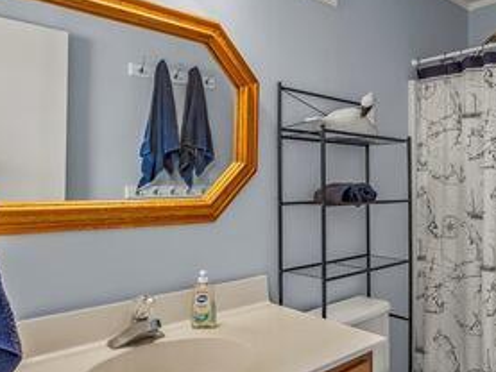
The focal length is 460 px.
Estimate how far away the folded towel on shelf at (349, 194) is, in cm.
182.4
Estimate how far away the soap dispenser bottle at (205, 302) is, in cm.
147.2
